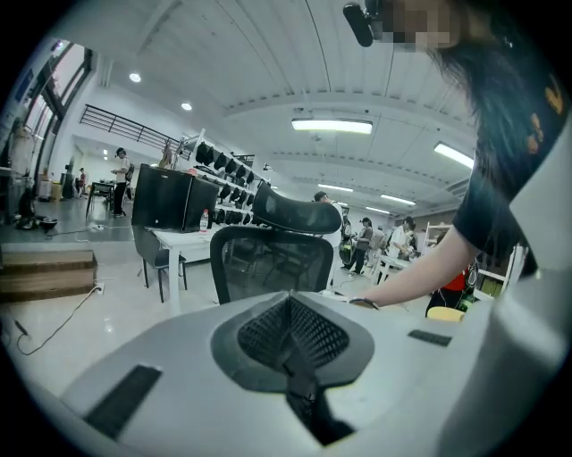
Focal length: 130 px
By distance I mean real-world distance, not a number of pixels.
**Question:** Give me the direct distance from pixel (361, 287) to pixel (352, 294). Round it.
**Answer:** The Euclidean distance from pixel (361, 287) to pixel (352, 294) measures 45 centimetres.

**Question:** How much distance separates the camera from pixel (342, 143)? Round it.
**Answer:** Seen from the camera, pixel (342, 143) lies at a depth of 242 centimetres.

**Question:** How far is pixel (340, 130) from where the picture was taken? Round it.
**Answer:** From the look of it, pixel (340, 130) is 206 centimetres from the camera.

**Question:** Of pixel (234, 135) and pixel (352, 294), which one is farther from the camera?
**Answer:** When pixel (352, 294) and pixel (234, 135) are compared by camera distance, the farther is pixel (234, 135).

**Question:** depth of pixel (371, 209)
Round it.
**Answer:** Pixel (371, 209) appears at a camera distance of 431 centimetres.

